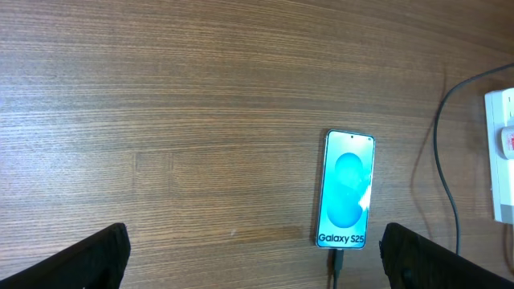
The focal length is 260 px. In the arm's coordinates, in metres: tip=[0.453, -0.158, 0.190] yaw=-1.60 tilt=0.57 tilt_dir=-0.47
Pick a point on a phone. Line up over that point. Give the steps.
Phone: at (345, 197)
Spot straight below the gripper: (208, 184)
Offset right in the image ≈ 0.171 m
Offset up in the image ≈ -0.019 m
Image right, in the arm's axes = (cos(yaw), sin(yaw)) = (cos(-1.60), sin(-1.60)) = (-0.029, -1.000)
Image up, in the arm's axes = (-sin(yaw), cos(yaw)) = (1.000, -0.029)
Move = offset right × image right + offset up × image up = 0.171 × (-0.029, -1.000) + (-0.019) × (1.000, -0.029) = (-0.024, -0.170) m
Goal = tip + move = (0.453, -0.158) + (-0.024, -0.170) = (0.429, -0.328) m
Length of the move = √((-0.024)² + (-0.170)²) = 0.172 m
Lined up to begin with (within 0.02 m)? 0.172 ≥ 0.02, so no
